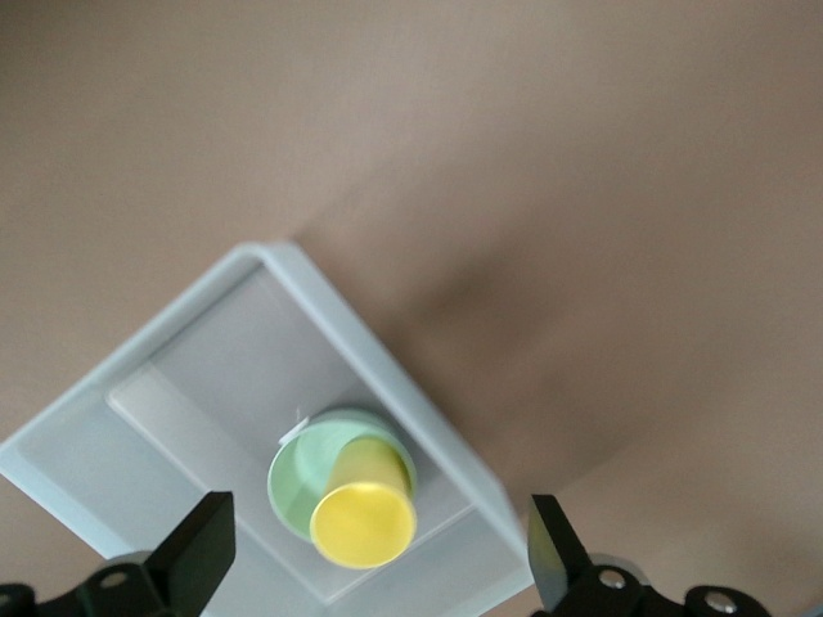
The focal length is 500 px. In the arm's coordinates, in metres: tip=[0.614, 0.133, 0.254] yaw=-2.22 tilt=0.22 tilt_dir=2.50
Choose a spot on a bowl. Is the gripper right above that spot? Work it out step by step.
Bowl: pixel (297, 464)
Spot straight below the gripper: (401, 295)
Gap right in the image ≈ -0.092 m
Gap up in the image ≈ -0.139 m
Image right, in the arm's axes = (cos(yaw), sin(yaw)) = (cos(-2.22), sin(-2.22)) = (-0.605, -0.797)
Image up, in the arm's axes = (-sin(yaw), cos(yaw)) = (0.797, -0.605)
Move = gap right × image right + gap up × image up = -0.092 × (-0.605, -0.797) + (-0.139) × (0.797, -0.605) = (-0.055, 0.157) m
Goal = tip + move = (0.614, 0.133) + (-0.055, 0.157) = (0.559, 0.290) m
Length of the move = √((-0.055)² + 0.157²) = 0.166 m
Lined up (within 0.02 m)? 0.166 ≥ 0.02, so no
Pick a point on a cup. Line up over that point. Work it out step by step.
Cup: pixel (363, 517)
Spot straight below the gripper: (401, 295)
Gap right in the image ≈ -0.028 m
Gap up in the image ≈ -0.132 m
Image right, in the arm's axes = (cos(yaw), sin(yaw)) = (cos(-2.22), sin(-2.22)) = (-0.605, -0.797)
Image up, in the arm's axes = (-sin(yaw), cos(yaw)) = (0.797, -0.605)
Move = gap right × image right + gap up × image up = -0.028 × (-0.605, -0.797) + (-0.132) × (0.797, -0.605) = (-0.088, 0.102) m
Goal = tip + move = (0.614, 0.133) + (-0.088, 0.102) = (0.526, 0.235) m
Length of the move = √((-0.088)² + 0.102²) = 0.135 m
Lined up before moving (within 0.02 m)? 0.135 ≥ 0.02, so no
